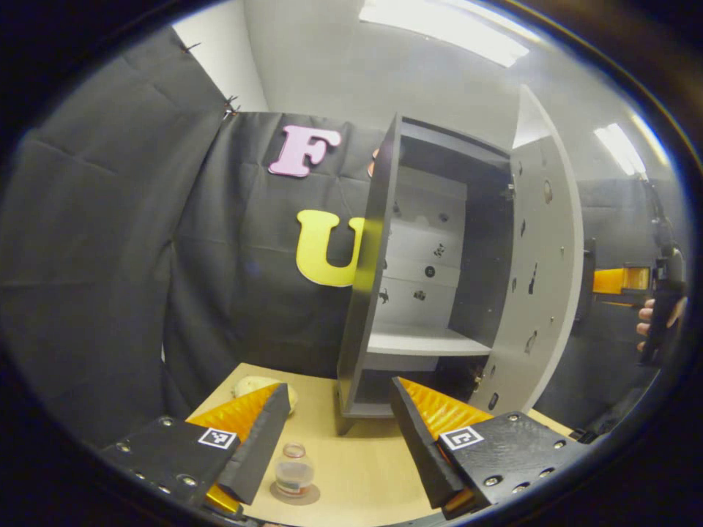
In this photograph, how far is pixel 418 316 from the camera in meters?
0.79

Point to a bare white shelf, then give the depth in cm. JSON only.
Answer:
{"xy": [429, 339], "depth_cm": 59.1}

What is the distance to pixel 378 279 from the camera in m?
0.47

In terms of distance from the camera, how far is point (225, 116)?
0.86m

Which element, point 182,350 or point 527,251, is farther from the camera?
point 182,350

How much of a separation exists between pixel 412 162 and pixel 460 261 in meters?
0.44

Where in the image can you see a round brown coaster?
(296, 495)

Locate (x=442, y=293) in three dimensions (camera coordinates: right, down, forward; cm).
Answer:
(33.4, 12.1, 80.3)

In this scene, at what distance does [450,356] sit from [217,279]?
92.4cm

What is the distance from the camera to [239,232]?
852mm

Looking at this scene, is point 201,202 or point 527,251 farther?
point 201,202

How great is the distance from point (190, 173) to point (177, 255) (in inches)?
15.54

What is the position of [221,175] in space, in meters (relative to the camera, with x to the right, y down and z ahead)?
(-0.555, -0.438, 0.831)

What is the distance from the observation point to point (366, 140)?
101.3 cm

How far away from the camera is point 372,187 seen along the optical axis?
760 millimetres

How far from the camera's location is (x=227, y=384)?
0.63m

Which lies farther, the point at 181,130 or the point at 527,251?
the point at 181,130

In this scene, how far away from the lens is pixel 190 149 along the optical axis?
68.8cm

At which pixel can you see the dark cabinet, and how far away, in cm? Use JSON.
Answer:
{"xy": [370, 293], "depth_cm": 47.4}

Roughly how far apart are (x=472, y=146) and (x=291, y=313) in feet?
2.92

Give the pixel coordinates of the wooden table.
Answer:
(363,468)
